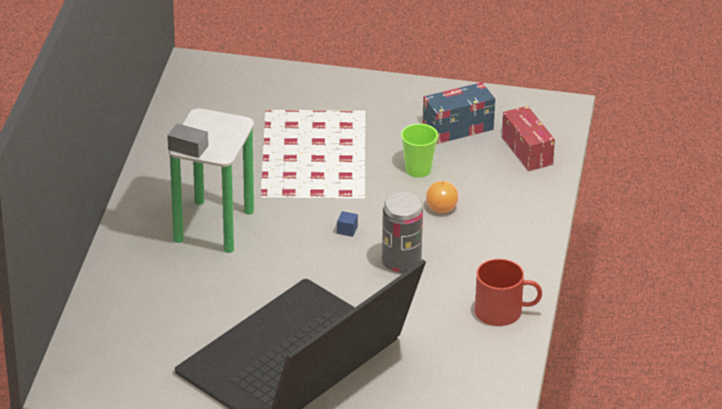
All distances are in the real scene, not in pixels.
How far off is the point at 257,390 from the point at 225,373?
77 millimetres

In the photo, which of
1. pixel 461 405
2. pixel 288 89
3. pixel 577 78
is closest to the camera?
pixel 461 405

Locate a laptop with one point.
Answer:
(286, 325)

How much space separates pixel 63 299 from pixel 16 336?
313 mm

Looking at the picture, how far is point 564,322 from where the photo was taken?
5780mm

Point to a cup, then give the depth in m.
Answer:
[419,149], 5.134 m

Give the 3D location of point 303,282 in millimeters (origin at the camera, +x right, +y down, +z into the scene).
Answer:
(-111, 150, 4911)

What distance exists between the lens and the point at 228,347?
4.76 m

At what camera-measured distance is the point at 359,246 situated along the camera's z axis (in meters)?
5.02

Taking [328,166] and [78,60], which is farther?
[328,166]

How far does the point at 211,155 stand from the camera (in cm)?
487.5

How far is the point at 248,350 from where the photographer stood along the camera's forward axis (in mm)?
4756

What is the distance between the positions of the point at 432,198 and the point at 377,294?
54.9 centimetres

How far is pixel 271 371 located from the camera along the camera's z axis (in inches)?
185.45

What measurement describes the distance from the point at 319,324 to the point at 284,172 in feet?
1.60

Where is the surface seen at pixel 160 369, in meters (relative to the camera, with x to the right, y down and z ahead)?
(-0.372, 0.306, 4.730)

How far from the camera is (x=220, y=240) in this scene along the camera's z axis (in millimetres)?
5027

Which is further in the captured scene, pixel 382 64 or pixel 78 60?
pixel 382 64

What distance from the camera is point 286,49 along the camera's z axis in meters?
6.61
